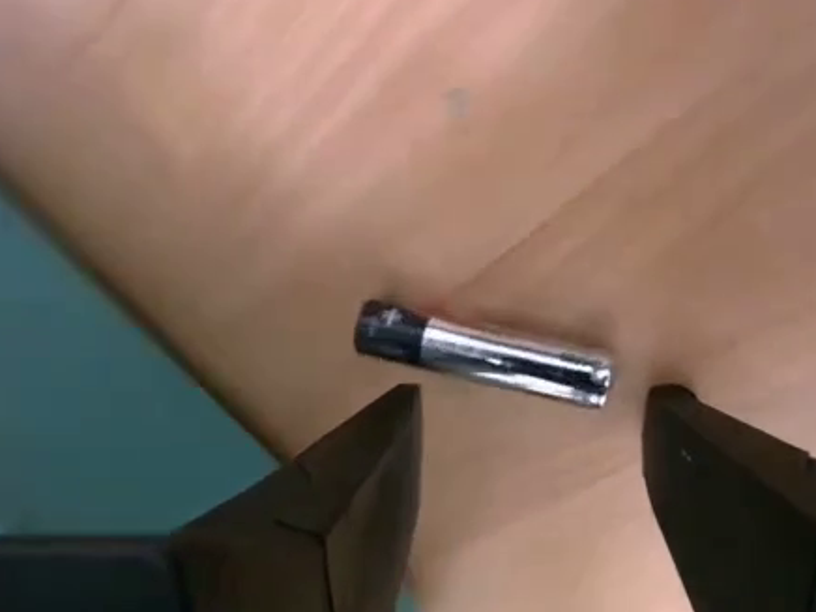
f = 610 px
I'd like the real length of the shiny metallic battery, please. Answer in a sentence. The maximum extent of the shiny metallic battery is roughly 4.4 centimeters.
